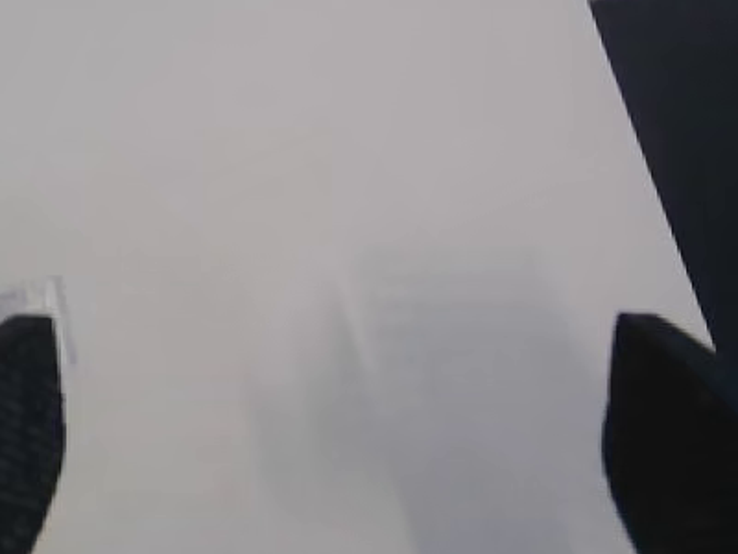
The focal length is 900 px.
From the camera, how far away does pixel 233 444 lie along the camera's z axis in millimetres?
372

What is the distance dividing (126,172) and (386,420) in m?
0.153

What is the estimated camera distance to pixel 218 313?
380 millimetres

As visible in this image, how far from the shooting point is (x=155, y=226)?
0.382 m

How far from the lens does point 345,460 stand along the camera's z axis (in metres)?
0.377

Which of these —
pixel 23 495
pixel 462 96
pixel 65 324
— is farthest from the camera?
pixel 462 96

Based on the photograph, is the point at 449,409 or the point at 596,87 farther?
the point at 596,87

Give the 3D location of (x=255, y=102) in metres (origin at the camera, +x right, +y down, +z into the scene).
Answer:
(-0.051, -0.078, 0.397)

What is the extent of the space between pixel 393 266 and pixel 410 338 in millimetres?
32

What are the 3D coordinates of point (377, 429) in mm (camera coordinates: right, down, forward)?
(3, 62, 381)

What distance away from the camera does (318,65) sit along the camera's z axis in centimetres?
40.4

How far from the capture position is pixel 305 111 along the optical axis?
1.310ft

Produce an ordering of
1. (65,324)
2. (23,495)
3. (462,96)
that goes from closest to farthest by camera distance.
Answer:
(23,495)
(65,324)
(462,96)

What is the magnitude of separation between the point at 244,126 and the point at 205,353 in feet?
0.331

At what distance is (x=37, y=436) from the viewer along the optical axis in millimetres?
114

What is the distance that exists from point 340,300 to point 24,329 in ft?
0.913

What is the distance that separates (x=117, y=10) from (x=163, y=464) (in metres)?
0.199

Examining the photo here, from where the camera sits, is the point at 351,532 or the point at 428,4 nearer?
the point at 351,532

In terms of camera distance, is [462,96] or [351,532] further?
[462,96]

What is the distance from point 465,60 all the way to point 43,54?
191 mm

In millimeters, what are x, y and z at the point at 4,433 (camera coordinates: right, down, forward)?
(-41, 18, 103)

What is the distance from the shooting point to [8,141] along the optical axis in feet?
1.247

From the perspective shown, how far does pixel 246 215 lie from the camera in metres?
0.388
